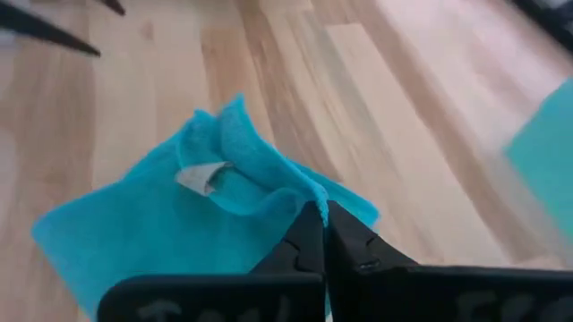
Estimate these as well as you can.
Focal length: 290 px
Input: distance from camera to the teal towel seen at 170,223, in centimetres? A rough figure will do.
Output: The teal towel seen at 170,223 sits about 18 cm away.
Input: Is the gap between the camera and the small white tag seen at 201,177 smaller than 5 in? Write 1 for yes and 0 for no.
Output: 0
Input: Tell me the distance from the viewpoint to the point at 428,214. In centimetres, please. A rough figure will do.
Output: Estimated at 21 cm.
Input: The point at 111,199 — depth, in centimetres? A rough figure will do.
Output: Depth: 18 cm.
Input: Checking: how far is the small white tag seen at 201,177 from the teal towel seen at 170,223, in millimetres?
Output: My estimate is 34 mm.
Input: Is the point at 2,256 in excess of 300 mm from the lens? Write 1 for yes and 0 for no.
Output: 0
